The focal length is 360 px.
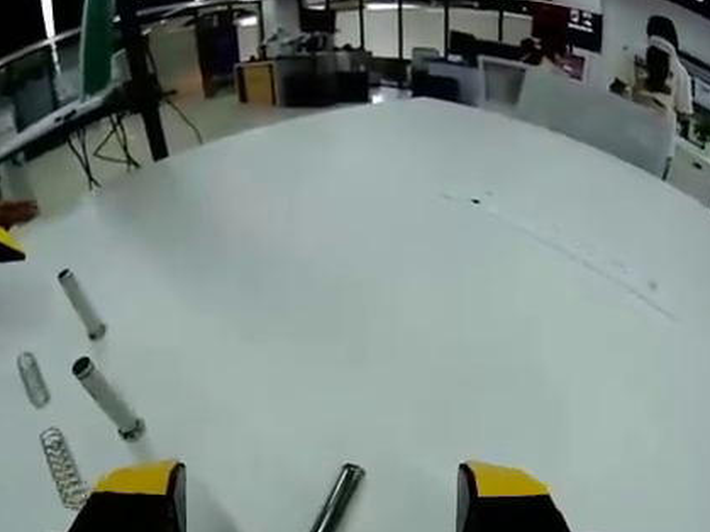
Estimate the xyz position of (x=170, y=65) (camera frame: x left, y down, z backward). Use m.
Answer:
(2.591, -3.118, -4.250)

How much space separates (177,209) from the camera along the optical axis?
1.254 ft

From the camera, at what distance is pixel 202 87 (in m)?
4.744

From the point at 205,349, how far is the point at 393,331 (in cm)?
12.0

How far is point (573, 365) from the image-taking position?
19.9cm

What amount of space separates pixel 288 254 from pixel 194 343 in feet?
0.369

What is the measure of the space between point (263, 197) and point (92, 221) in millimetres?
241

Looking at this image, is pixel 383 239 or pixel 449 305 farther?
pixel 383 239

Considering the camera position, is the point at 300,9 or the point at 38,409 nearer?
the point at 38,409

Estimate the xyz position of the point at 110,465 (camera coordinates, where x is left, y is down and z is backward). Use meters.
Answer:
(0.127, 0.103, -0.135)

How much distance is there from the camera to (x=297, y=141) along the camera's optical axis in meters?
0.583

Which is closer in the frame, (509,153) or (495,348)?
(495,348)

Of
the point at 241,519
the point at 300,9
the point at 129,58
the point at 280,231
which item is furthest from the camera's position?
the point at 300,9

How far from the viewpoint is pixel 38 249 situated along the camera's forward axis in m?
0.332

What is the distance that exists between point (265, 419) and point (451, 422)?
98mm

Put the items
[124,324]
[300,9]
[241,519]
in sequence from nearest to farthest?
[241,519] → [124,324] → [300,9]

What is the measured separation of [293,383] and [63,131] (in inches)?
20.26

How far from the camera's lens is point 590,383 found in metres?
0.186

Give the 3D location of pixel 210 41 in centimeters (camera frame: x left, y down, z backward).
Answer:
(207.5, -361.5, -451.3)

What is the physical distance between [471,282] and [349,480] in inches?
7.08

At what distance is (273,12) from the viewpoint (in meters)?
4.627

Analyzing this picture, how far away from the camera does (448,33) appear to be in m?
4.232

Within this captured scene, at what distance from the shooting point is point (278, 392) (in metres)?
0.184
